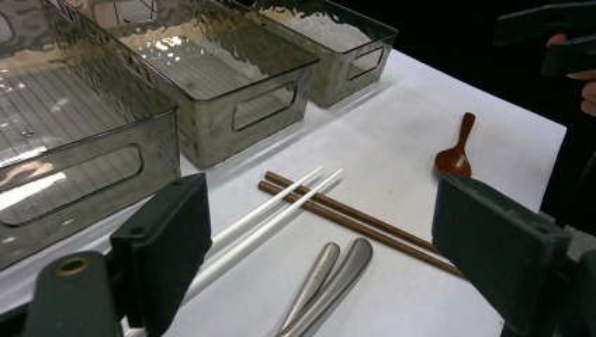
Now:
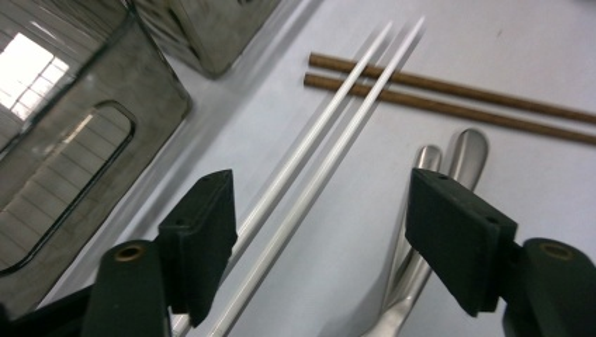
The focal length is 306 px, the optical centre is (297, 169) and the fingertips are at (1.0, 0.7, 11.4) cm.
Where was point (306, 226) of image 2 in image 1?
[229, 276]
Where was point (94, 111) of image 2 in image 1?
[123, 148]
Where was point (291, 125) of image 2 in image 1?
[241, 208]
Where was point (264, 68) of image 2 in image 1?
[235, 172]
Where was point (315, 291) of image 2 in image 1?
[219, 326]
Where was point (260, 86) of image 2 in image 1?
[229, 181]
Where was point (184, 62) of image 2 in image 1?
[185, 156]
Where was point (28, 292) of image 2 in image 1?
out of view
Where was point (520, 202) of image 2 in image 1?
[391, 297]
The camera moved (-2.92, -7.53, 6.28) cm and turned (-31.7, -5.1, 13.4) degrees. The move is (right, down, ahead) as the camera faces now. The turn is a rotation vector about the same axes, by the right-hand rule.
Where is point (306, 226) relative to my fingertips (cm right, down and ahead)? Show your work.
Same point in image 1: (229, 276)
Lens distortion: small
Corrected for the turn = (229, 276) rotated by (31.7, 5.1, -13.4) degrees = (265, 112)
Parallax in y = 112 − 226 = -114 px
Pixels from centre = 112 − 169 = -57 px
Depth = (focal length × move down − pixels from centre × move ahead) / parallax = (306 × (-7.53) − (-57) × 6.28) / (-114) = (-2304.18 − (-357.96)) / (-114) = -1946.22 / (-114) = 17.1 cm
Right of the camera = (x − centre x) × depth / focal length = (306 − 297) × 17.1 / 306 = 0.5 cm
Down from the camera = (y − centre y) × depth / focal length = (226 − 169) × 17.1 / 306 = 3.2 cm
From the fingertips = (right, down, depth) − fingertips = (0.5, 3.2, 17.1) − (1.0, 0.7, 11.4) = (-0.5, 2.5, 5.7) cm
Between the fingers? no
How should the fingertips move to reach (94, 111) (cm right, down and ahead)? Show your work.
Same point in image 1: (123, 148)
Lens distortion: small
Corrected for the turn = (123, 148) rotated by (31.7, 5.1, -13.4) degrees = (110, 7)
Parallax in y = 7 − 111 = -104 px
Pixels from centre = 7 − 169 = -162 px
Depth = (focal length × move down − pixels from centre × move ahead) / parallax = (306 × (-7.53) − (-162) × 6.28) / (-104) = (-2304.18 − (-1017.36)) / (-104) = -1286.82 / (-104) = 12.4 cm
Right of the camera = (x − centre x) × depth / focal length = (94 − 297) × 12.4 / 306 = -8.2 cm
Down from the camera = (y − centre y) × depth / focal length = (111 − 169) × 12.4 / 306 = -2.4 cm
From the fingertips = (right, down, depth) − fingertips = (-8.2, -2.4, 12.4) − (1.0, 0.7, 11.4) = (-9.2, -3.1, 1.0) cm
Between the fingers? no
